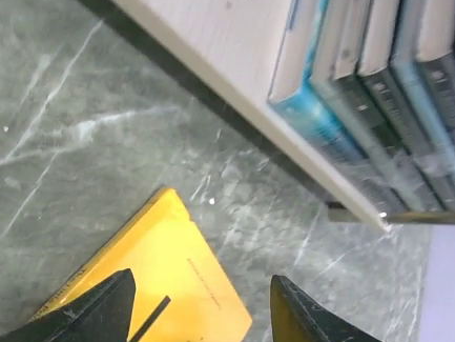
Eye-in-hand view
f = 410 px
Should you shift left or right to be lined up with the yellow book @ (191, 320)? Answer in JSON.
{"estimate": "left"}

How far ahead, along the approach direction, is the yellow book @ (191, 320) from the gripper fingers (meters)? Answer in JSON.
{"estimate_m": 0.066}

